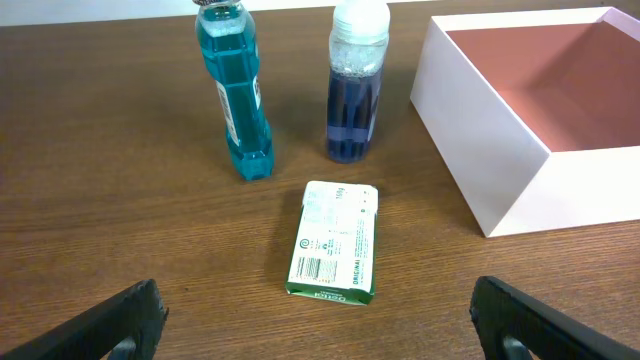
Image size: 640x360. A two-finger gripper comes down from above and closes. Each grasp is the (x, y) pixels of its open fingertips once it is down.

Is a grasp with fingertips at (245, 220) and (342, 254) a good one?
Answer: No

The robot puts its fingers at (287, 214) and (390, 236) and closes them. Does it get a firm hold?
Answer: Yes

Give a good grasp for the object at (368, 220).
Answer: [[284, 237], [386, 250]]

